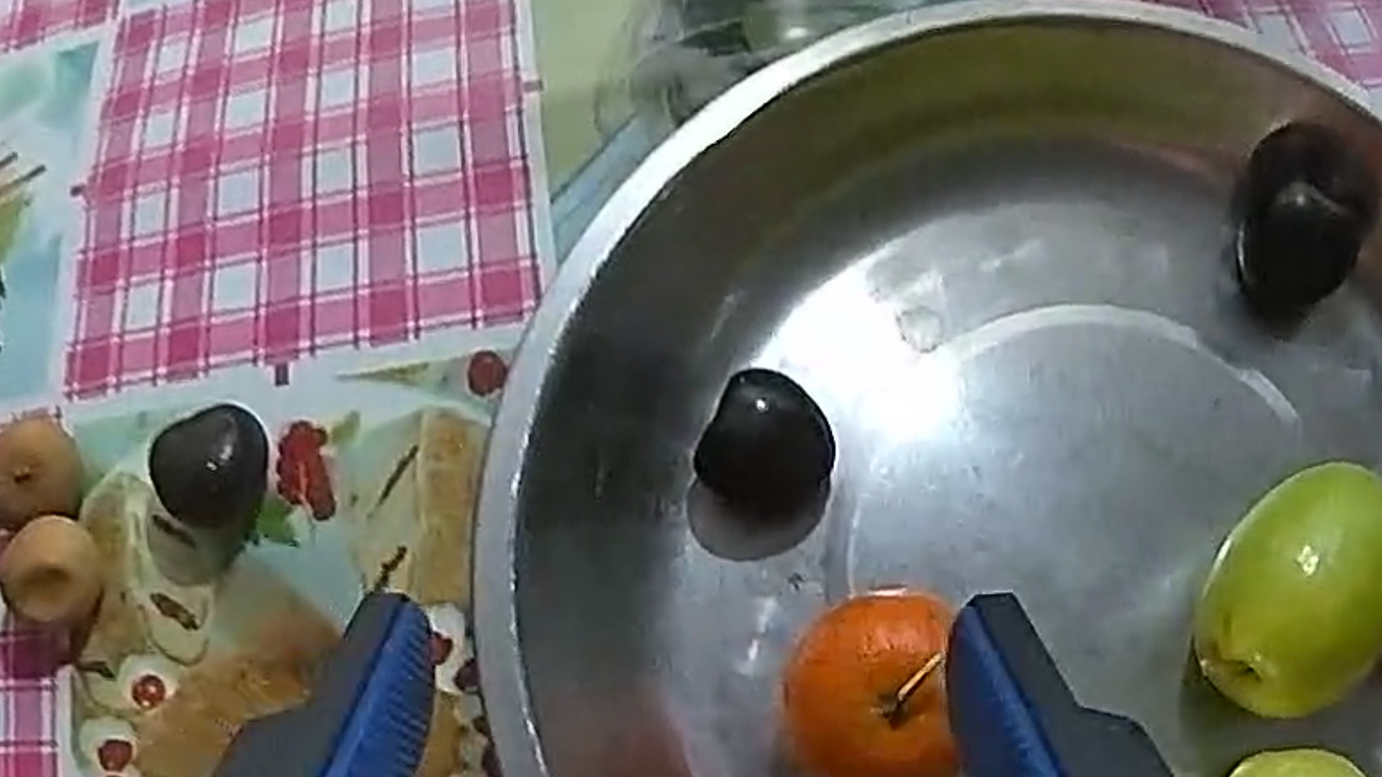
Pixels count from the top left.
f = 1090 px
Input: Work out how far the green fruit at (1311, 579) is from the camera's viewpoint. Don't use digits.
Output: sixteen centimetres
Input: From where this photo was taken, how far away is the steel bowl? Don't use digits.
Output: twenty-three centimetres
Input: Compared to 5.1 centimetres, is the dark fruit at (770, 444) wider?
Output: no
